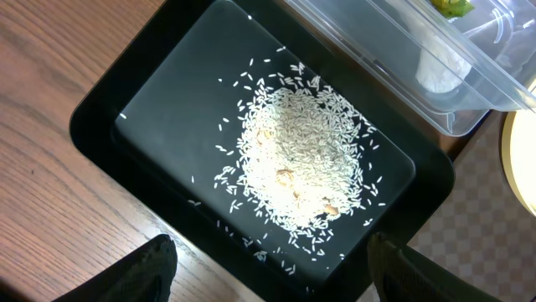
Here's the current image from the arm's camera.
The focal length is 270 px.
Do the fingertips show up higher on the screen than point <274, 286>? Yes.
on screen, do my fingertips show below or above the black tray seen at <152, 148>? In the photo, the fingertips are below the black tray seen at <152, 148>.
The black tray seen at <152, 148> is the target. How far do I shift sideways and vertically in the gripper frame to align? It's 0.107 m to the left and 0.034 m down.
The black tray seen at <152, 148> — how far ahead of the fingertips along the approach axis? Roughly 0.153 m.
